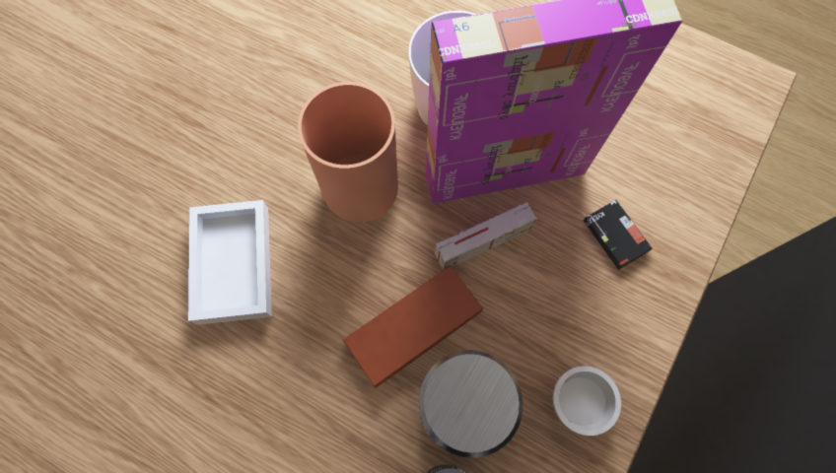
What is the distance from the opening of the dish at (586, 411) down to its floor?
About 17 mm.
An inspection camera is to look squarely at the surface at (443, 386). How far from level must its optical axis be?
About 90 degrees.
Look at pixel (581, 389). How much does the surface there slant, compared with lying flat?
About 0 degrees.
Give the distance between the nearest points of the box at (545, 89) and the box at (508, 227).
About 27 mm.
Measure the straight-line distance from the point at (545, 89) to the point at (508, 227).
About 154 mm.
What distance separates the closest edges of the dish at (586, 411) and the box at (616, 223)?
About 99 mm.
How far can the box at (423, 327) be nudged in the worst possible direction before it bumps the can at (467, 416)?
About 15 mm.
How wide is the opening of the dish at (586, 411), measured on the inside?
About 47 mm.
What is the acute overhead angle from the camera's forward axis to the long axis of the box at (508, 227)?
About 64 degrees.
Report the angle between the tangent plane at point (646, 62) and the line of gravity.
About 0 degrees.
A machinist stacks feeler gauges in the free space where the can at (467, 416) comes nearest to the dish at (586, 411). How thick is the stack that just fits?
About 27 mm.
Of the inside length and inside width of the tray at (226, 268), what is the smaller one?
About 53 mm.
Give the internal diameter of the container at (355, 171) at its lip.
About 70 mm.
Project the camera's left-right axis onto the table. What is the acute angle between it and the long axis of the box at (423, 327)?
About 35 degrees.
